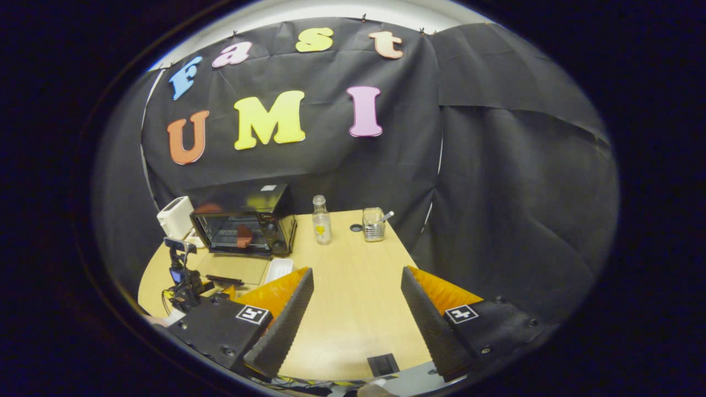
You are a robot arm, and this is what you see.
**Question:** What is the true 3D distance from point (305, 116) to point (349, 221)?
**Answer:** 55.8 centimeters.

**Question:** What is the depth value of point (277, 124)?
**Answer:** 65.7 centimeters.

**Question:** How far apart, point to point, are point (310, 128) and point (424, 175)?
**Answer:** 64.0 centimeters.

